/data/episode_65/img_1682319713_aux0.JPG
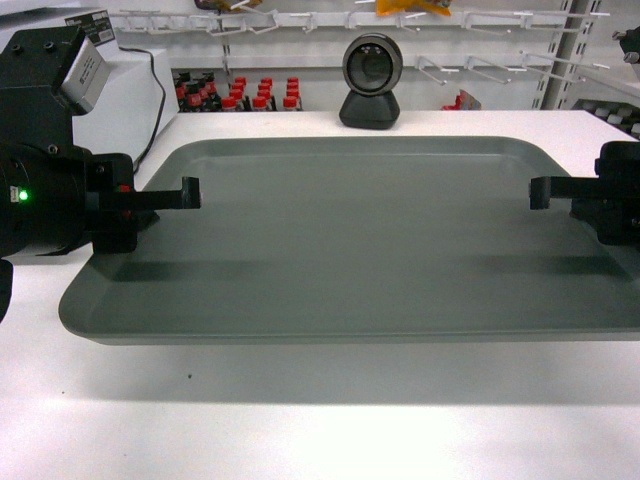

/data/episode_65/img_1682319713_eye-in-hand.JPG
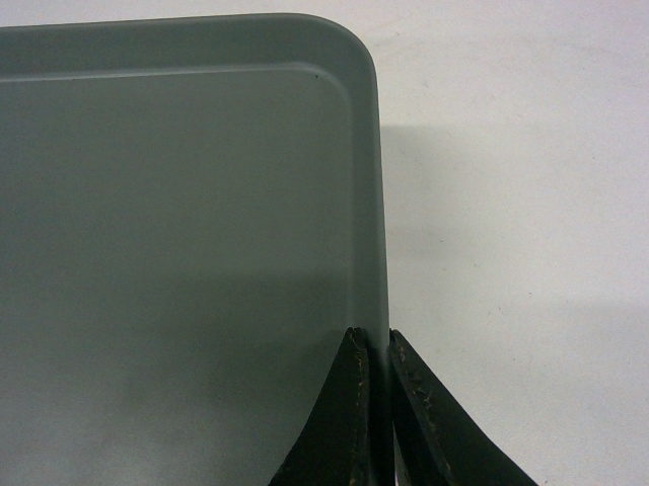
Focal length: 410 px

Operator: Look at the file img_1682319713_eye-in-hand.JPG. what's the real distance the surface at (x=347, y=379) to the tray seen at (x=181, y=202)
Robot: Estimated: 83 millimeters.
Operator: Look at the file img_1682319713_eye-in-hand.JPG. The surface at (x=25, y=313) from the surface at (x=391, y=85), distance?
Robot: It's about 212 millimeters.
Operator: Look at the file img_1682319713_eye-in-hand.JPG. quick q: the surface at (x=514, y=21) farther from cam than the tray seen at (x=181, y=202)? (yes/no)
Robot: yes
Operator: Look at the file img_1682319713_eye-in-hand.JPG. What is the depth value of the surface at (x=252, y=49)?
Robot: 149 millimeters, roughly.
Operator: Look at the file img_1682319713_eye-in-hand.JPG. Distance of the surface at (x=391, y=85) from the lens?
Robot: The surface at (x=391, y=85) sits about 242 millimeters away.
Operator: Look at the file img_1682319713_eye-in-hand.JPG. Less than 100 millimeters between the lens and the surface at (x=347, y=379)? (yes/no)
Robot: yes
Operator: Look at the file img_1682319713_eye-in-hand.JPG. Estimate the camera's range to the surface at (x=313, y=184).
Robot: Roughly 132 millimeters.
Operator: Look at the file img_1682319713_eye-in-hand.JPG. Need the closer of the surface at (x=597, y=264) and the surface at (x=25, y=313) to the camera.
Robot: The surface at (x=25, y=313), it seems.
